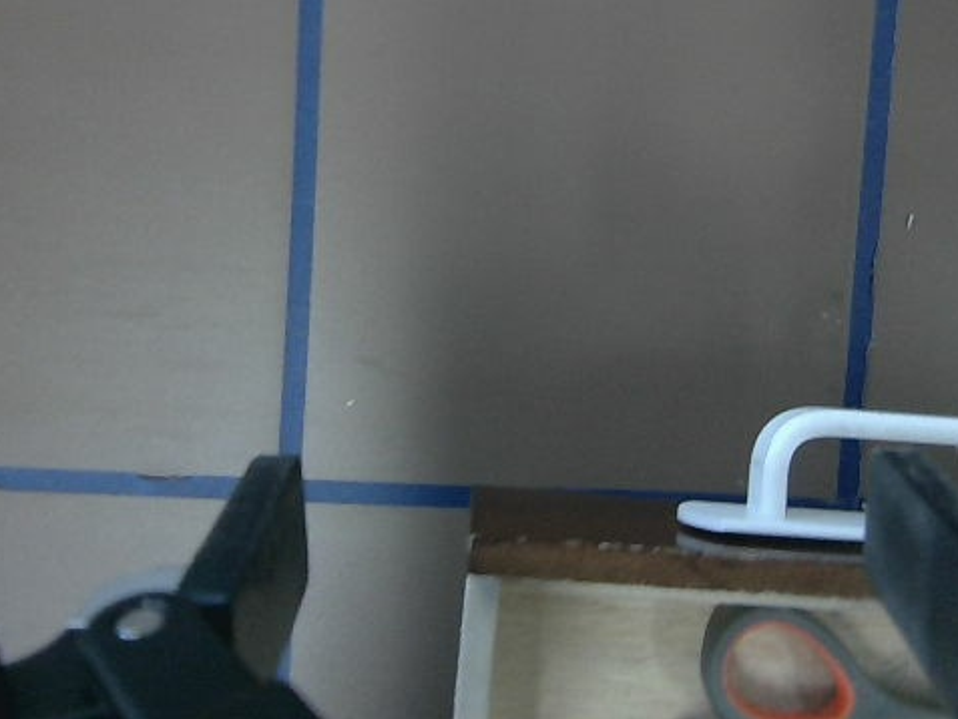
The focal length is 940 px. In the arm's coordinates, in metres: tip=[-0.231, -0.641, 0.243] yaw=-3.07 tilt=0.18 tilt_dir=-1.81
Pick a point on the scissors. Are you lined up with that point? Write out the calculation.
Scissors: at (746, 639)
Spot straight below the gripper: (529, 308)
Error right in the image ≈ 0.063 m
Error up in the image ≈ -0.095 m
Image right, in the arm's axes = (cos(yaw), sin(yaw)) = (cos(-3.07), sin(-3.07)) = (-0.997, -0.072)
Image up, in the arm's axes = (-sin(yaw), cos(yaw)) = (0.072, -0.997)
Move = error right × image right + error up × image up = 0.063 × (-0.997, -0.072) + (-0.095) × (0.072, -0.997) = (-0.070, 0.090) m
Target = tip + move = (-0.231, -0.641) + (-0.070, 0.090) = (-0.301, -0.551) m
Distance to move = √((-0.070)² + 0.090²) = 0.114 m
Lined up (within 0.02 m)? 0.114 ≥ 0.02, so no
